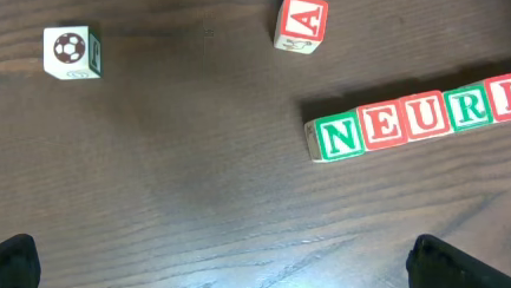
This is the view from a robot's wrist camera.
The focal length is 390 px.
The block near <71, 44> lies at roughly 254 mm from the camera.
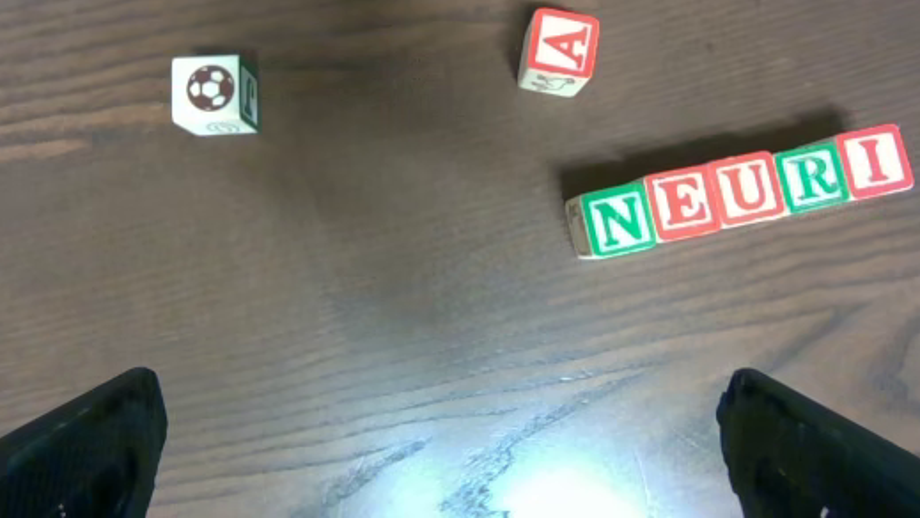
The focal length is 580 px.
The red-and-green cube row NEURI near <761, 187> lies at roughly 257 mm from the camera.
